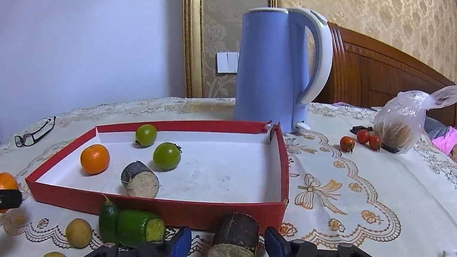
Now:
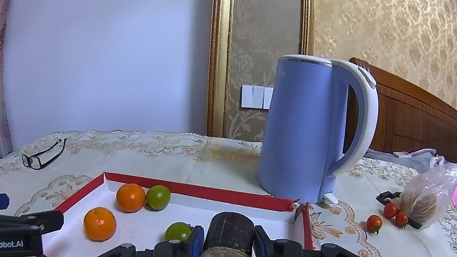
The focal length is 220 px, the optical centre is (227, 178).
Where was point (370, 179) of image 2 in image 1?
[344, 118]
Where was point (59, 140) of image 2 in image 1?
[49, 120]
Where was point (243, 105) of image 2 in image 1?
[219, 71]
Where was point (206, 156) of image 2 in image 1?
[187, 110]
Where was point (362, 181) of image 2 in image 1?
[335, 119]
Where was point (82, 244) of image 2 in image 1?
[80, 180]
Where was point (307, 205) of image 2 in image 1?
[279, 125]
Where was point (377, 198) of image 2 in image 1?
[351, 130]
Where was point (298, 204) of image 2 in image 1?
[271, 125]
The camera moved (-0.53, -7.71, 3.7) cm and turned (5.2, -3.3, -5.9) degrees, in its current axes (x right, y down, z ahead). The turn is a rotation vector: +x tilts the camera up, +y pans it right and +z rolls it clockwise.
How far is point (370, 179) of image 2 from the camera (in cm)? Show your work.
Same point in image 1: (344, 118)
Lens distortion: too large to triangulate
Estimated depth ≈ 44.1 cm
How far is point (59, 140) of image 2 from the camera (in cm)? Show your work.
Same point in image 1: (49, 120)
Lens distortion: too large to triangulate
Estimated depth ≈ 51.9 cm
